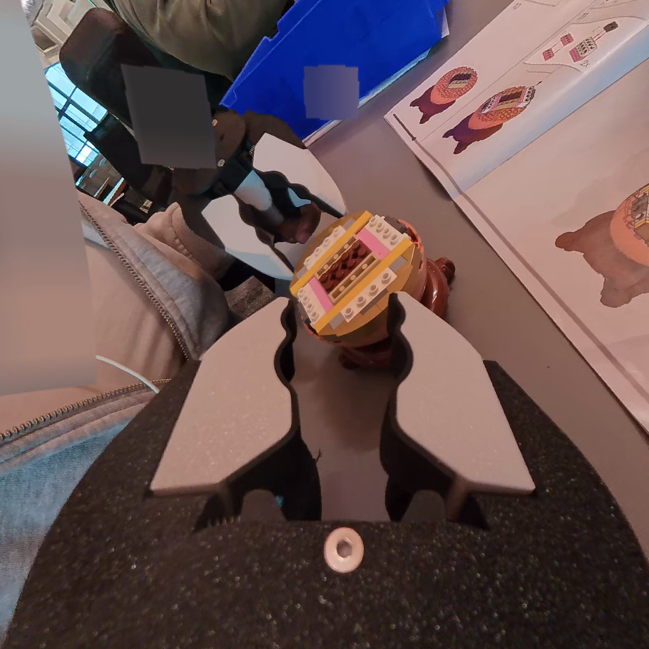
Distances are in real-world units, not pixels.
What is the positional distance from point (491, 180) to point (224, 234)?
0.188m

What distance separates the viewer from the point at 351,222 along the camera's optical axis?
0.189 metres

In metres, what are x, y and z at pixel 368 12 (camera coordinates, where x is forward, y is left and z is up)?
(0.337, -0.047, 0.326)

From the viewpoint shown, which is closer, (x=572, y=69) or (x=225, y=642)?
(x=225, y=642)

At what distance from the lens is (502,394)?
0.078 metres

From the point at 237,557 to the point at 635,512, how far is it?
0.455 feet

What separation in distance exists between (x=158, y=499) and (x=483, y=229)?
0.217 metres

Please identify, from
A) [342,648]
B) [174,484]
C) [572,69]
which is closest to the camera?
[342,648]

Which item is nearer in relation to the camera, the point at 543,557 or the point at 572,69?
the point at 543,557

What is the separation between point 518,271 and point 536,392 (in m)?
0.070

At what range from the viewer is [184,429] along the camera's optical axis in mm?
74

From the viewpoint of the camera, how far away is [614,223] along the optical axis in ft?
0.505

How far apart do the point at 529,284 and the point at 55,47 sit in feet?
22.059

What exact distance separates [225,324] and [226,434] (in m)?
0.261

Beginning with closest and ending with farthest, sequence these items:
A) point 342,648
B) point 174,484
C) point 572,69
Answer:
point 342,648
point 174,484
point 572,69

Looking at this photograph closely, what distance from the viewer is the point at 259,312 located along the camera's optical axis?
0.116 m

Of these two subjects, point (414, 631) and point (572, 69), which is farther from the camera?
point (572, 69)

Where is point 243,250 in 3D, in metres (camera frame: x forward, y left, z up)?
(0.217, 0.052, 0.049)

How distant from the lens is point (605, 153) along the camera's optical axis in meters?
0.174

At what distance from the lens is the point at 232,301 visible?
136.7 centimetres

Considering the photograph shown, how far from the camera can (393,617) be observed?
0.042 m

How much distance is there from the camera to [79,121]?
4479mm

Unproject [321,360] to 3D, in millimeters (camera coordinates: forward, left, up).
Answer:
(249, 1, -27)
